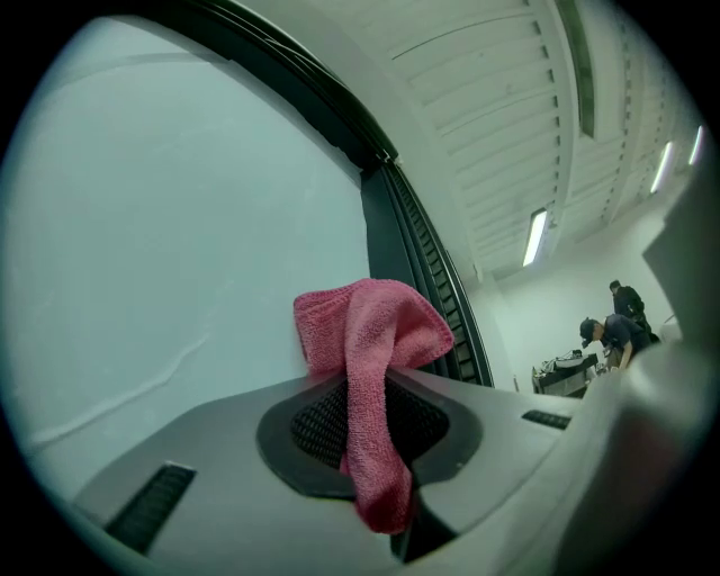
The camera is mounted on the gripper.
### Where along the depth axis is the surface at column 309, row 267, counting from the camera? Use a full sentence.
The range from the camera to the surface at column 309, row 267 is 0.135 m.

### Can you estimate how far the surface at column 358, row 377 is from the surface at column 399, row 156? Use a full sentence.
The straight-line distance between the surface at column 399, row 156 and the surface at column 358, row 377 is 0.480 m.

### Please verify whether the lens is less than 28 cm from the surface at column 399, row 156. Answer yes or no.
no

